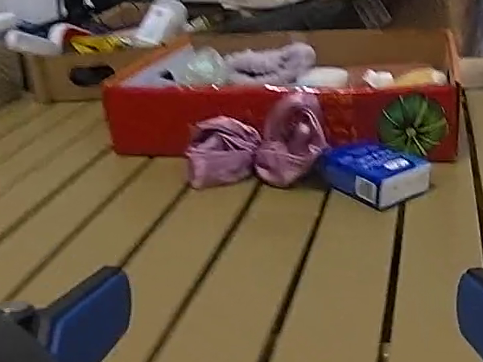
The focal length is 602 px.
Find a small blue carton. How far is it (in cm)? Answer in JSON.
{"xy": [377, 173], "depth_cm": 42.9}
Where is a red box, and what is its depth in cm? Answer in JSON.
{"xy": [248, 117], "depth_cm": 50.9}
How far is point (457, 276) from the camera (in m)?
0.343
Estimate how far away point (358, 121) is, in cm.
49.4
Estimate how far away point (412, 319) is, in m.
0.309
